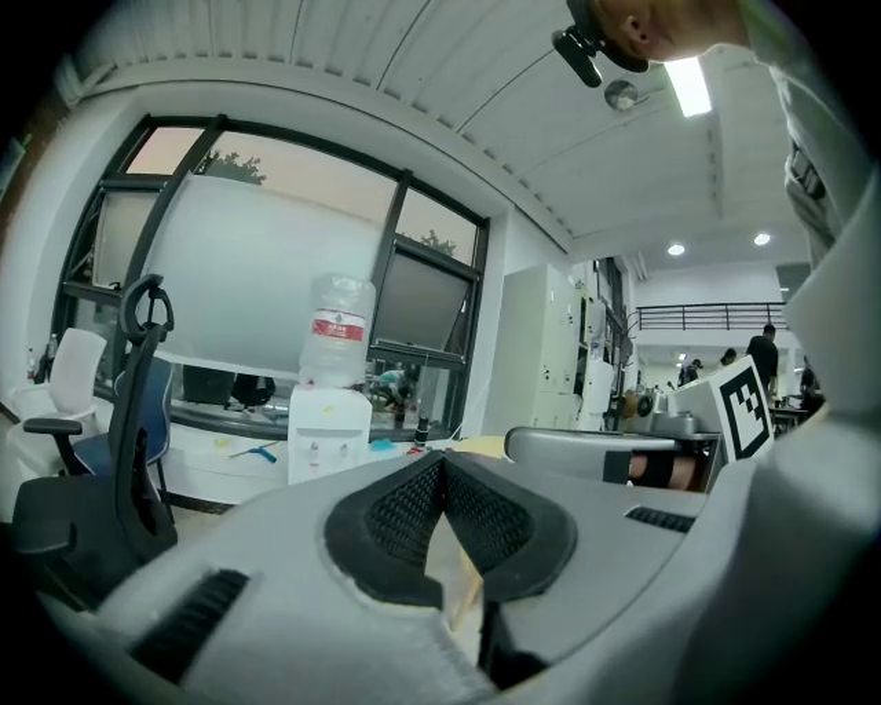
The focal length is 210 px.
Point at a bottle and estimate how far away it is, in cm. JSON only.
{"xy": [335, 349], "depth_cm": 71.4}
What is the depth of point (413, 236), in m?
1.564
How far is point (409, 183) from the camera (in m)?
1.444
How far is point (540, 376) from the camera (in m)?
1.237
